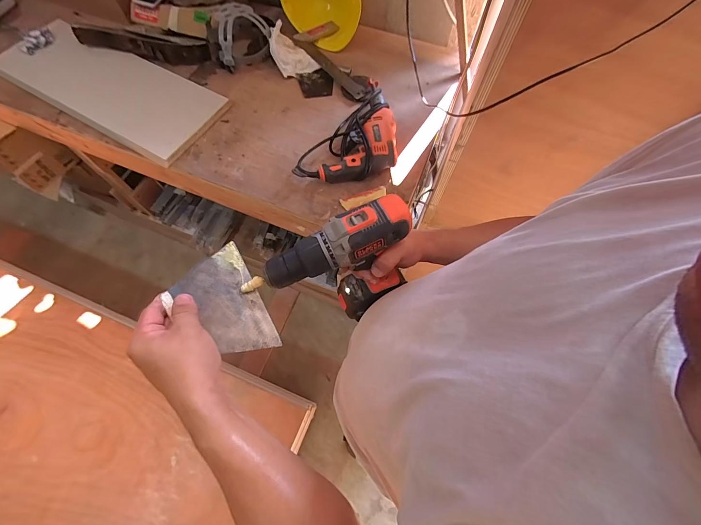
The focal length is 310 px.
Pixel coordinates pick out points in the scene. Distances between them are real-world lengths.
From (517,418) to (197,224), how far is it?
1.410 m

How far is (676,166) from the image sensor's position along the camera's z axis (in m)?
0.225

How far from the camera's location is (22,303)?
107.0cm

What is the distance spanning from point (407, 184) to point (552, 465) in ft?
2.242

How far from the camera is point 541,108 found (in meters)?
0.506

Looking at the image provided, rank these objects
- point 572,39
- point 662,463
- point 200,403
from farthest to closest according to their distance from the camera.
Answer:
point 572,39, point 200,403, point 662,463

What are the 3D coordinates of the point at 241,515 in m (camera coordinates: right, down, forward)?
(-0.099, 0.230, 0.284)

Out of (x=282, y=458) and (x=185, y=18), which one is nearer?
(x=282, y=458)

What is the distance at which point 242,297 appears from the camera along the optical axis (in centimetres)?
38.0

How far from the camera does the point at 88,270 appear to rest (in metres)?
1.464

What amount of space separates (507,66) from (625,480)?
1.742 feet

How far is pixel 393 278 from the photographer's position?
498 millimetres

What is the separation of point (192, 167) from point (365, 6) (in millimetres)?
736

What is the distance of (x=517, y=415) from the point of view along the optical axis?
178mm

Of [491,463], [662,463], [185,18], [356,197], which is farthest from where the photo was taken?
[185,18]

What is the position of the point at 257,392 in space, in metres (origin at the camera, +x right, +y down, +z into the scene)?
(-0.287, 0.402, 0.962)

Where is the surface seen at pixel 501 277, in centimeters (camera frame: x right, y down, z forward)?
(12.7, 1.3, 26.1)

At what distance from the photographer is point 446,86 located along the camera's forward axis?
0.924 metres

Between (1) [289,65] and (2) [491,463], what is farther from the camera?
(1) [289,65]

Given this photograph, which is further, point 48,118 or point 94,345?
point 94,345

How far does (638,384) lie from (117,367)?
1.231 meters

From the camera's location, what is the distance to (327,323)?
143.8 cm

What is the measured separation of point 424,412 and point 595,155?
57.9 centimetres
